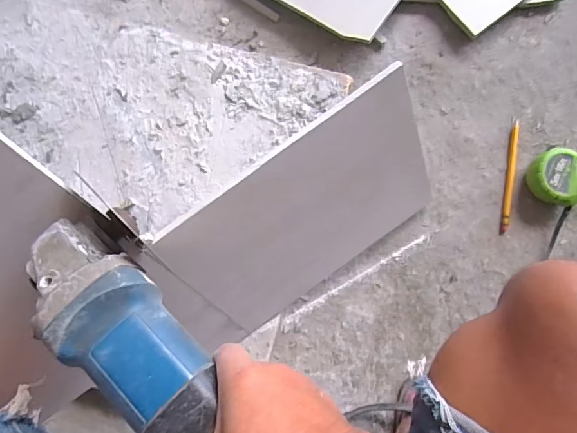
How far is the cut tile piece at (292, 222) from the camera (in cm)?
46.5
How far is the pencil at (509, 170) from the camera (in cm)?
54.8
